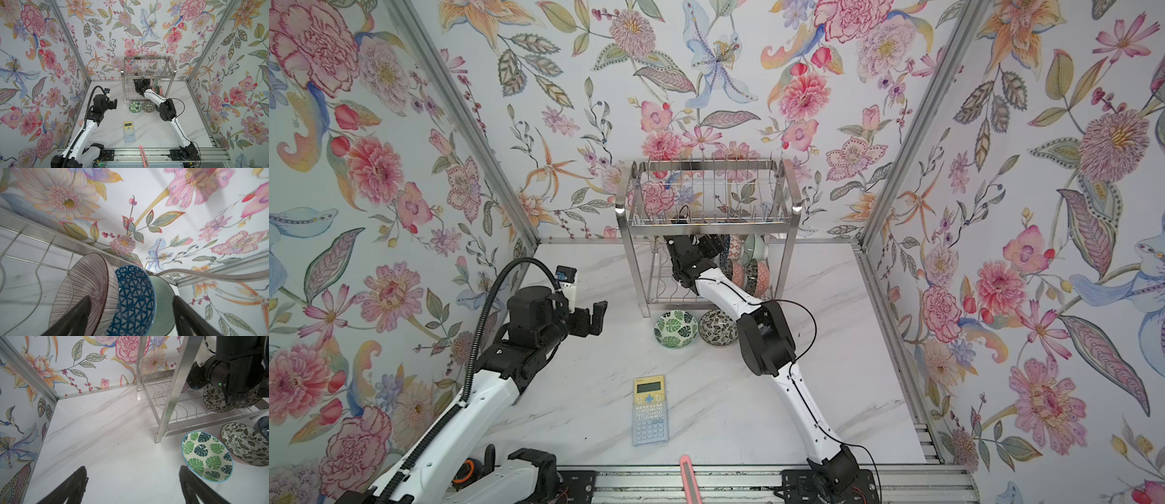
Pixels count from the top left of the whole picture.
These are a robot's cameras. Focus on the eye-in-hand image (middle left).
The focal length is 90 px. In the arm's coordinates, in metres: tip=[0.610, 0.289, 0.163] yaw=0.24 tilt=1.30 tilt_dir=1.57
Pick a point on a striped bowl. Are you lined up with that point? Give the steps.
Striped bowl: at (90, 281)
Where the gripper would land, going straight down: (115, 305)
Error right in the picture ≈ -0.015 m
Error up in the picture ≈ 0.045 m
Picture right, in the arm's axes = (cos(yaw), sin(yaw)) = (cos(0.24), sin(0.24)) = (0.971, 0.238)
Picture up, in the arm's axes = (-sin(yaw), cos(yaw)) = (-0.238, 0.971)
Move = error right * picture right + error up * picture up = -0.015 * (0.971, 0.238) + 0.045 * (-0.238, 0.971) = (-0.025, 0.040) m
New position = tip + move = (0.610, 0.289) + (-0.025, 0.040) = (0.585, 0.329) m
Distance to move = sqrt((-0.025)^2 + 0.040^2) = 0.047 m
Lined up (within 0.02 m)? 0.047 >= 0.02, so no
